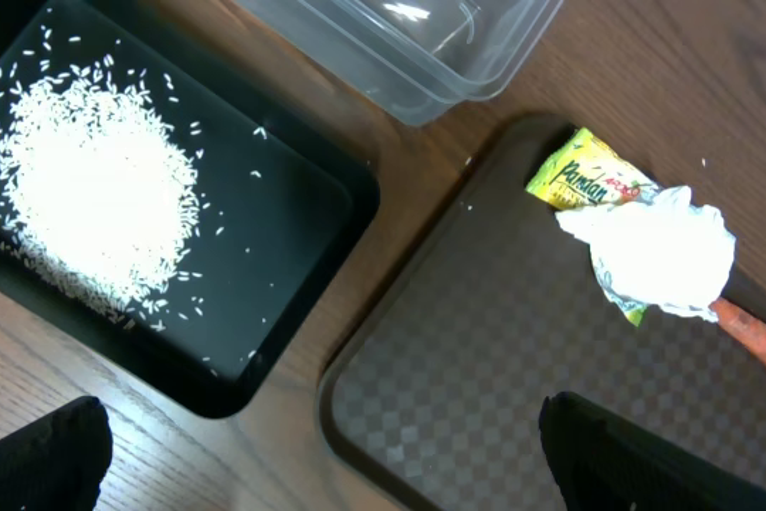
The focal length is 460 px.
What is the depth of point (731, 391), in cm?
37.2
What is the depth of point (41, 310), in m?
0.294
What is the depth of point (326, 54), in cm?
31.9
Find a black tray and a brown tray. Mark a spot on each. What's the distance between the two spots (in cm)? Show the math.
Black tray: pixel (292, 215), depth ≈ 32.5 cm
Brown tray: pixel (494, 331), depth ≈ 34.0 cm
Offset across the image ≈ 17.0 cm
Depth offset = 34.0 − 32.5 = 1.5 cm
Distance = √(offset across the image² + depth offset²) = √(17.0² + 1.5²) = 17.1 cm
